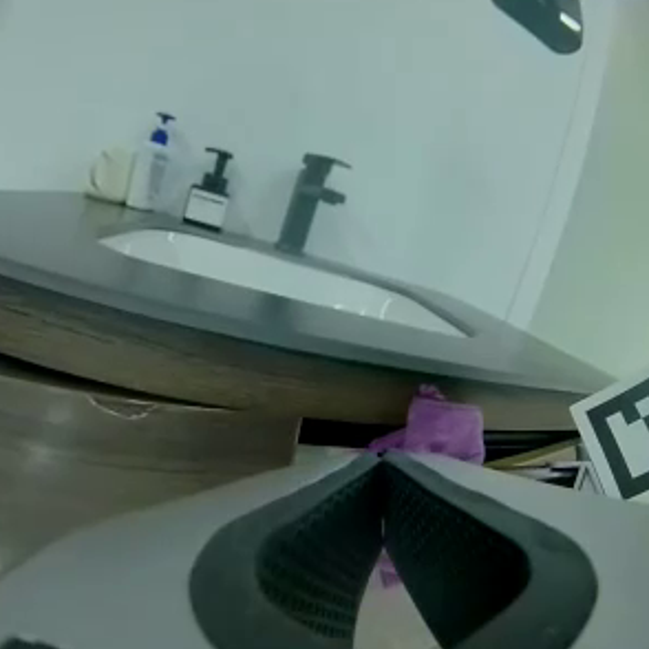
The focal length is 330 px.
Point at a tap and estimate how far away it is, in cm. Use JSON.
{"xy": [307, 195], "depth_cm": 56.7}
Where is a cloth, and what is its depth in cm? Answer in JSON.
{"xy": [429, 424], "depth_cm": 22.6}
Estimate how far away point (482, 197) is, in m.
0.776
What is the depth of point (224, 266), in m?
0.518
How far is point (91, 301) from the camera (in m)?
0.161
